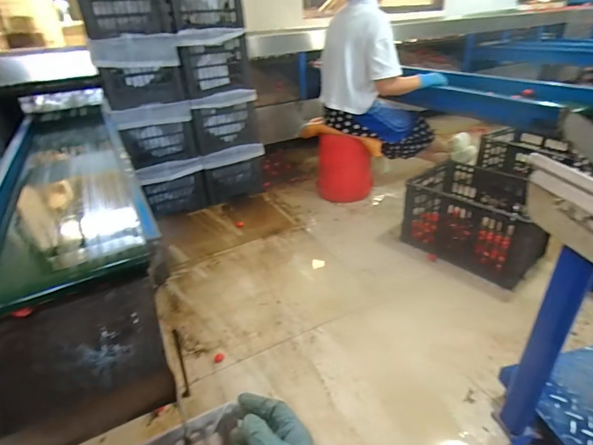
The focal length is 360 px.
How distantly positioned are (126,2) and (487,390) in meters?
1.878

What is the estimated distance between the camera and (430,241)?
145.7 cm

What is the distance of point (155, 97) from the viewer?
1711mm

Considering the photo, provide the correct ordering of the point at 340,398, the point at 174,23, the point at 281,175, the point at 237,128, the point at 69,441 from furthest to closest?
the point at 281,175, the point at 237,128, the point at 174,23, the point at 340,398, the point at 69,441

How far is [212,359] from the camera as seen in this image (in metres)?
1.082

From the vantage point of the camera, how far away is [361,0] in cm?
152.9

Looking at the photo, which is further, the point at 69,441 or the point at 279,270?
the point at 279,270

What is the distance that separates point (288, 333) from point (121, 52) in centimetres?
138.9

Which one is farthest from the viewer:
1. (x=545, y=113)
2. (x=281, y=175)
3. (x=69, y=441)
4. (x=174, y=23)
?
(x=281, y=175)

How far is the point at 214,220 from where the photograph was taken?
6.064 ft

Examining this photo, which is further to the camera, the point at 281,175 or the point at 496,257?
the point at 281,175

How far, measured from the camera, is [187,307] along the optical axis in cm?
128.2

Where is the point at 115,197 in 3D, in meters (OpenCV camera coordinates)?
(-0.509, -0.069, 1.019)

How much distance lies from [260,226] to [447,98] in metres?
1.053

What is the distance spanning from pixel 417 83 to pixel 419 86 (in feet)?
0.054

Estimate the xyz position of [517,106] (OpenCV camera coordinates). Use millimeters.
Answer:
(819, -430, 1342)

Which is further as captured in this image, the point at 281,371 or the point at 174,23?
the point at 174,23

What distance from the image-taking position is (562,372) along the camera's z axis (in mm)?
880

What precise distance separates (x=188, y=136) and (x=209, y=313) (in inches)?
37.92

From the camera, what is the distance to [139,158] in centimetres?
171.7

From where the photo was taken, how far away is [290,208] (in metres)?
1.904

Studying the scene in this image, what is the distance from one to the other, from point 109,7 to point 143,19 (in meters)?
0.136

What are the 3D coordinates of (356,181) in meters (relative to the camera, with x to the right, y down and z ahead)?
(0.302, -0.207, 1.819)
